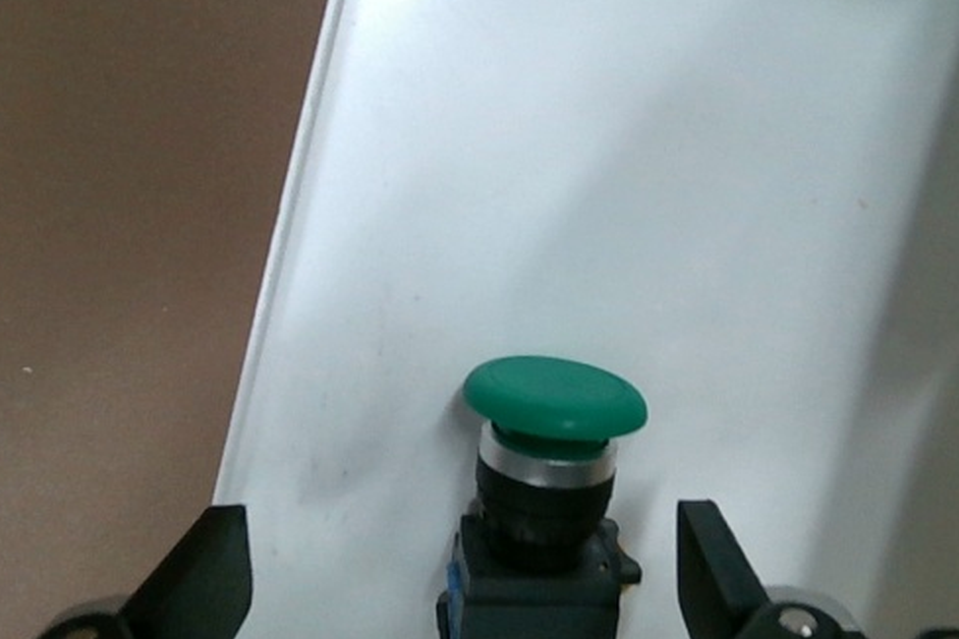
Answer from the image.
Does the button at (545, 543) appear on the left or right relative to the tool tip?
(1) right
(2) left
(1) right
